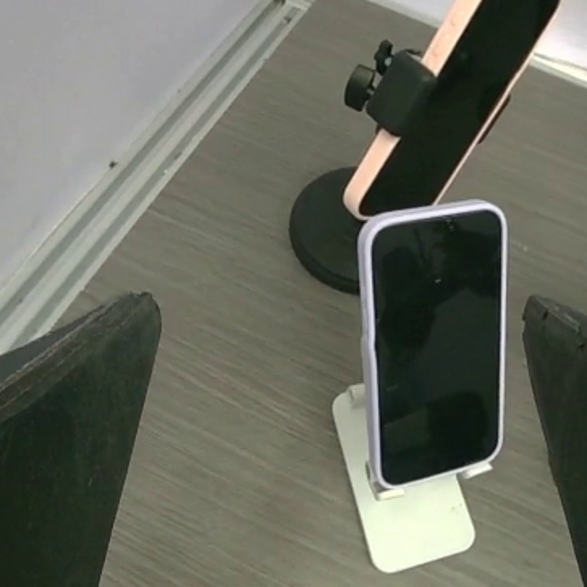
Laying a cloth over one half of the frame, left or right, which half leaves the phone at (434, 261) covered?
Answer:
Right
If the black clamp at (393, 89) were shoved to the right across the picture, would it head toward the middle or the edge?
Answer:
The edge
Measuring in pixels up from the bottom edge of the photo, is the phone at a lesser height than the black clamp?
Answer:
Yes
